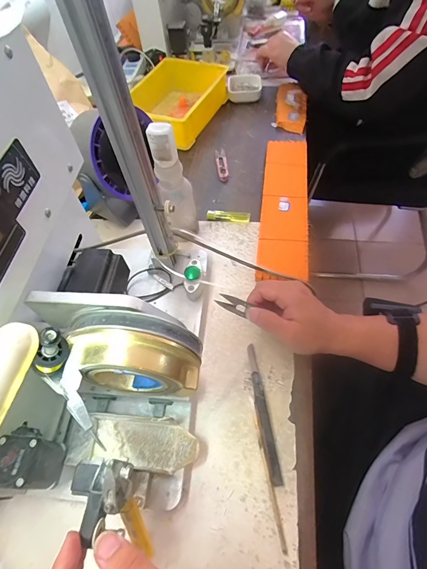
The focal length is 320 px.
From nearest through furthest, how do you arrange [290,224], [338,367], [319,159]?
[338,367], [290,224], [319,159]

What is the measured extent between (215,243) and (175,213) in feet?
0.293

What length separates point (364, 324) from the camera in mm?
405

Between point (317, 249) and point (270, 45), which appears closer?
point (270, 45)

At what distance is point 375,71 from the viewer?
1.928 ft

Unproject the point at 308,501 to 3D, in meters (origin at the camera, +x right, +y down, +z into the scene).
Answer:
(0.106, 0.240, 0.350)

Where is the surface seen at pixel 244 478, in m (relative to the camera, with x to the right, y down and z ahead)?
(0.035, 0.223, 0.363)

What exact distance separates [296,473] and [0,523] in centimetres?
33.9

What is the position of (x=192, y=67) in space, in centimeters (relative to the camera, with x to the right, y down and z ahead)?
(-4.8, -49.3, 71.9)

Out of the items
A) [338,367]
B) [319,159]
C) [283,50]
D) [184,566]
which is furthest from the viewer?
[319,159]

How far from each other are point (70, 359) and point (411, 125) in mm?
922

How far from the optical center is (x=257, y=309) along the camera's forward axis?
403 mm

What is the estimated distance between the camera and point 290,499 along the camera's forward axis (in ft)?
1.144

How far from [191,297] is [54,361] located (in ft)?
0.803

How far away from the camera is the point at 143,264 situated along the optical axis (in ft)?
1.714

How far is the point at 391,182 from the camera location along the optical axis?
842 millimetres

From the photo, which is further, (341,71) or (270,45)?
(270,45)

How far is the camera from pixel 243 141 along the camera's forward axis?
27.11 inches

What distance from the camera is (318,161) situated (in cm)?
83.2

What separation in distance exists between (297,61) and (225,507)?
846 mm

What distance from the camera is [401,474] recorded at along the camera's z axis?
37.2 centimetres

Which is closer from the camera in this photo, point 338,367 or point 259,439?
point 259,439

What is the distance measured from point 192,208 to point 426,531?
48.5cm
